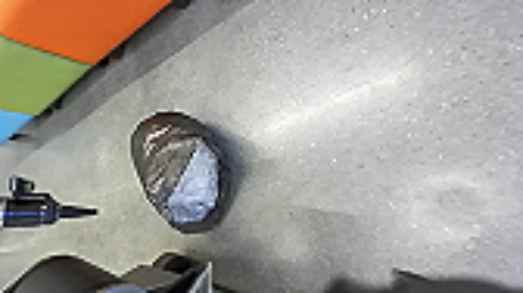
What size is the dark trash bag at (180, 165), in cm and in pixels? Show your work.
Physical span: about 36.1 cm
Opposite edges: (158, 113), (207, 227)
Span in the image = sqrt((207 - 158)^2 + (227 - 113)^2) = 124 px
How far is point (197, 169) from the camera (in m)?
0.766
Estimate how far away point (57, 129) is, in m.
1.565
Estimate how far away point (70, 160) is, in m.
1.452
